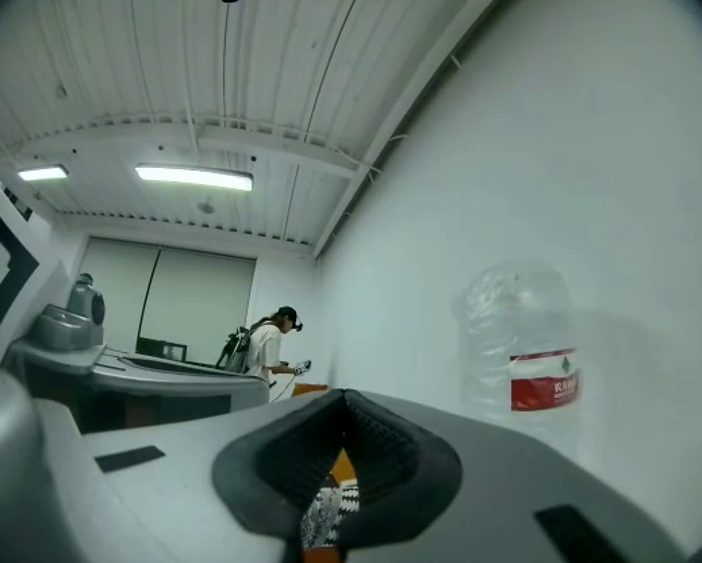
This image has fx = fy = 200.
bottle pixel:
<524, 348>
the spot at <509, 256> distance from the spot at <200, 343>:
3.52 m
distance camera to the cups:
no cups in this image
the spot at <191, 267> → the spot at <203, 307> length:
0.72 m
